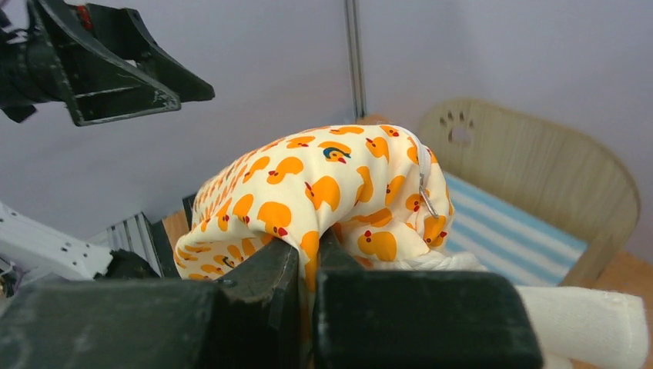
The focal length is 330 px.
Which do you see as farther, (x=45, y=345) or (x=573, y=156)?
(x=573, y=156)

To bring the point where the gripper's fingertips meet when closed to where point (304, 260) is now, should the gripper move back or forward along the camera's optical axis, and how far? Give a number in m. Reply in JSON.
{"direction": "back", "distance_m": 0.052}

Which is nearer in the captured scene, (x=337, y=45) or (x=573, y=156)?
(x=573, y=156)

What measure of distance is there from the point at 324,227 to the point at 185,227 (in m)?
0.786

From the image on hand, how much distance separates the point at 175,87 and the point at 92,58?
93mm

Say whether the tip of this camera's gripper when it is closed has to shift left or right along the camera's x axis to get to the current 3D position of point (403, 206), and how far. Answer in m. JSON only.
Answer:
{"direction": "right", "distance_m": 0.040}

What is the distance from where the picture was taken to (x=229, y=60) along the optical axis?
0.806 m

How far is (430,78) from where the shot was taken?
800 millimetres

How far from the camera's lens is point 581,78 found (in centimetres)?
52.7

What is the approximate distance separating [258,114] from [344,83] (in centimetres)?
29.6

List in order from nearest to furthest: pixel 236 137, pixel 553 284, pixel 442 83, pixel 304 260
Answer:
pixel 304 260
pixel 553 284
pixel 442 83
pixel 236 137

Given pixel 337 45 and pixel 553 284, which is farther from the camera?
pixel 337 45

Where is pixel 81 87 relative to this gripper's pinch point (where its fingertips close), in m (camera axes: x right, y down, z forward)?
(-0.192, -0.096, 0.118)

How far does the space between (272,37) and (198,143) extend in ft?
1.097

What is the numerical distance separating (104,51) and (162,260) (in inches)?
23.67

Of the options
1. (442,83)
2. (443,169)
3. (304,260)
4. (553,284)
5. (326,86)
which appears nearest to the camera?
(304,260)

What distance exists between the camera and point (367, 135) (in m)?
0.136

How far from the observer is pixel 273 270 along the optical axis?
0.281 ft

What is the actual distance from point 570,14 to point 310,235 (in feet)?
2.027

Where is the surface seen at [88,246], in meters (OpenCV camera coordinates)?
(-0.393, 0.107, 0.547)

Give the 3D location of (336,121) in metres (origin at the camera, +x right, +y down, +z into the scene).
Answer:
(0.045, -0.203, 1.091)

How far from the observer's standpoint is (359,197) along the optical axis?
12.3cm

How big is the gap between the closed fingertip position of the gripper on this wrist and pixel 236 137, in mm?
818

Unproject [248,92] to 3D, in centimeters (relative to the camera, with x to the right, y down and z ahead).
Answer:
(-19.8, -23.8, 87.3)

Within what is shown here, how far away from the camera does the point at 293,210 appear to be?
0.350ft

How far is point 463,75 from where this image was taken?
0.713 m

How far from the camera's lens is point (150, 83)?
10.79 inches
